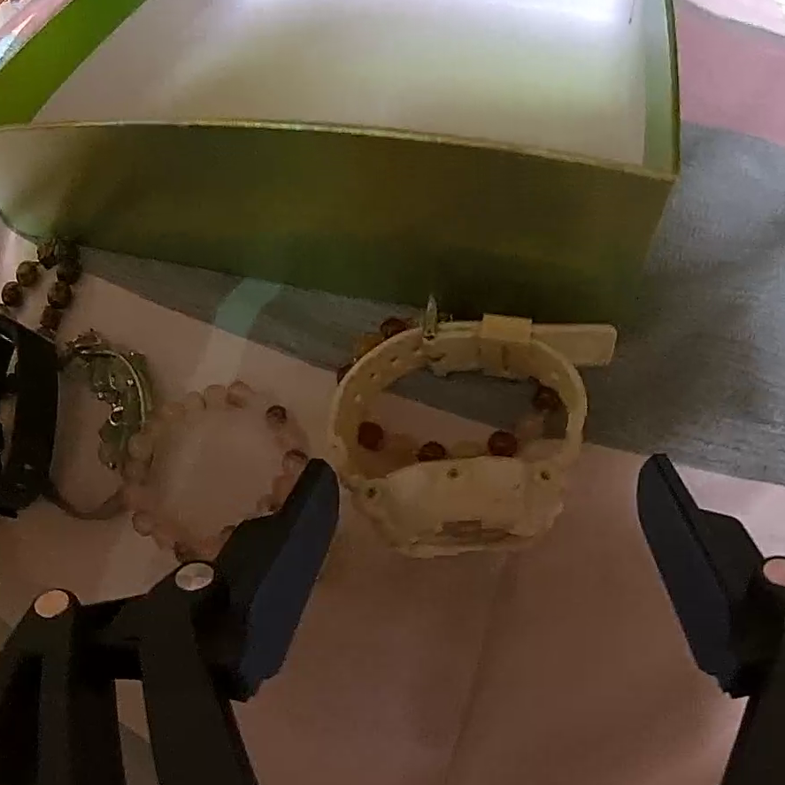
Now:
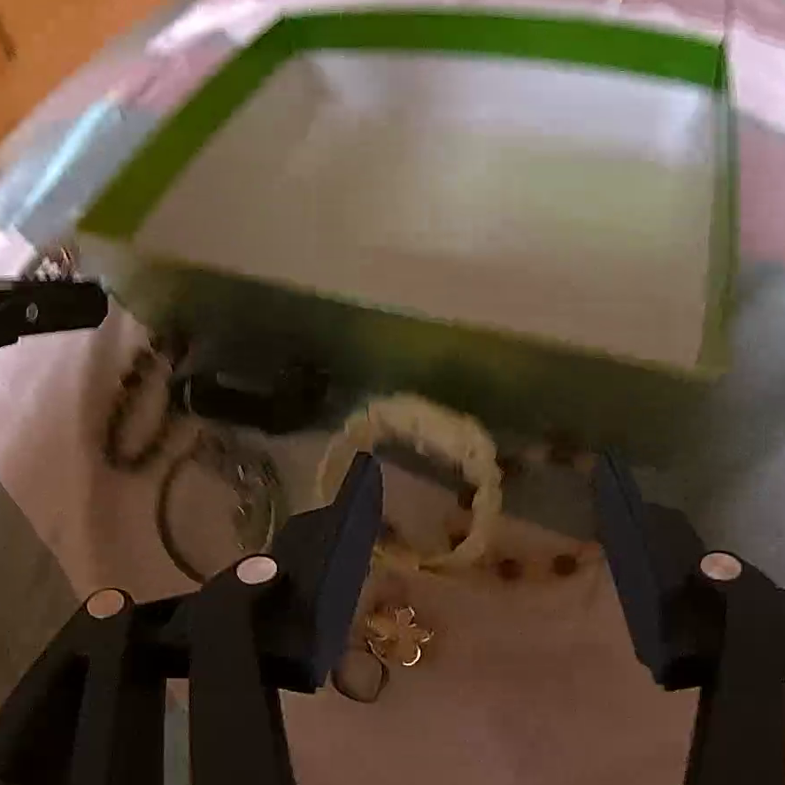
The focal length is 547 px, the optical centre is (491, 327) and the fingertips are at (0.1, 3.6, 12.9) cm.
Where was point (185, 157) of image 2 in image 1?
[78, 61]
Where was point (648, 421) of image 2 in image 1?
[595, 267]
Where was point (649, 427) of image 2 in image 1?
[597, 272]
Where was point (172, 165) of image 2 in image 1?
[61, 63]
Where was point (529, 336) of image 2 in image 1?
[452, 138]
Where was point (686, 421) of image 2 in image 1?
[638, 265]
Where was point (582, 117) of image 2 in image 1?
out of view
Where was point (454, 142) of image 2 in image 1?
[367, 27]
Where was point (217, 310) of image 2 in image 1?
[107, 205]
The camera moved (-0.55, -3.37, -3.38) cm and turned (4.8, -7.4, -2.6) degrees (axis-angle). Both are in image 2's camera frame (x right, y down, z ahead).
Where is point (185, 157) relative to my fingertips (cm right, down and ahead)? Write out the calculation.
Match in image 1: (78, 61)
Lens distortion: too large to triangulate
Depth ≈ 26.2 cm
Right of the camera ≈ -17.2 cm
Down from the camera ≈ -9.5 cm
Offset = (right, down, depth) - fingertips = (-17.2, -9.5, 26.2) - (0.1, 3.6, 12.9) = (-17.3, -13.1, 13.3) cm
Between the fingers? no
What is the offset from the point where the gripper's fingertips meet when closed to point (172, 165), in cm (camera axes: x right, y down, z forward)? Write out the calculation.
Match in image 1: (61, 63)
Lens distortion: too large to triangulate
Depth ≈ 25.4 cm
Right of the camera ≈ -17.6 cm
Down from the camera ≈ -8.9 cm
Offset = (right, down, depth) - fingertips = (-17.6, -8.9, 25.4) - (0.1, 3.6, 12.9) = (-17.7, -12.5, 12.5) cm
Between the fingers? no
